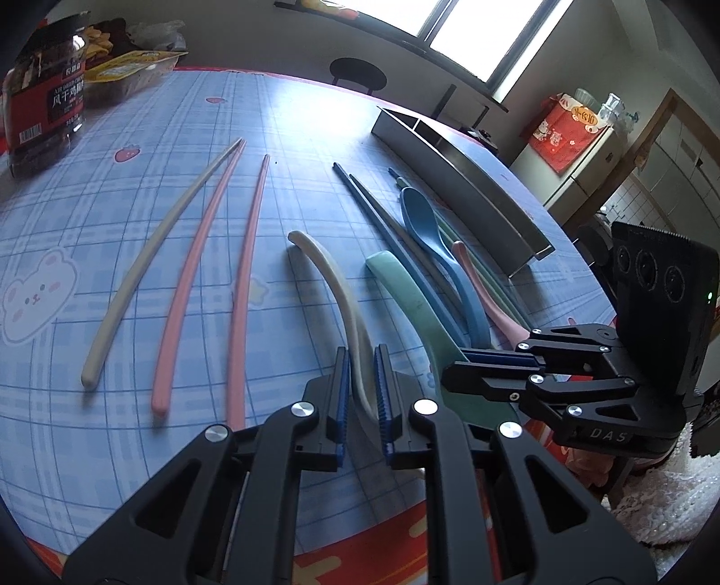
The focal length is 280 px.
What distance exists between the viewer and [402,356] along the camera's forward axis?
0.483 ft

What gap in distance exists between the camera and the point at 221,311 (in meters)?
0.119

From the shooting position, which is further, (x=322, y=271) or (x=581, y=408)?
(x=322, y=271)

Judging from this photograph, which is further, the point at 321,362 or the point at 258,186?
the point at 258,186

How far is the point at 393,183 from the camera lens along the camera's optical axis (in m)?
0.268

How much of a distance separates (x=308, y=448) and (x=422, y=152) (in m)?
0.317

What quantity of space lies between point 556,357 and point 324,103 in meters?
0.439

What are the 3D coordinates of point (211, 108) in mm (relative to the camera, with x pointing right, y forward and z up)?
(-170, 233, 206)

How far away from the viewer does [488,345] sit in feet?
0.541

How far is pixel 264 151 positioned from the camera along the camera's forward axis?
0.699ft

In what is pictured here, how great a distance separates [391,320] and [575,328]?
13.4cm

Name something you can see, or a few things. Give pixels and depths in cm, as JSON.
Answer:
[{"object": "cream chopstick", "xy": [149, 257], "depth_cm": 11.5}, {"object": "cream spoon", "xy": [324, 266], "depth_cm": 14.1}]

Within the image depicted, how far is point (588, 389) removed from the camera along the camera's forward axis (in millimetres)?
91

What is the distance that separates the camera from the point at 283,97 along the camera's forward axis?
321 mm

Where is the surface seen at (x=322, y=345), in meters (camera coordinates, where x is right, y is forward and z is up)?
(-0.018, 0.132, -0.028)

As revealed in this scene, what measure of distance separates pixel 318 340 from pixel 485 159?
0.670m

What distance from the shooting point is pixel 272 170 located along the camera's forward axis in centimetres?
20.1

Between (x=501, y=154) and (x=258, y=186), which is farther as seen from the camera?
(x=501, y=154)
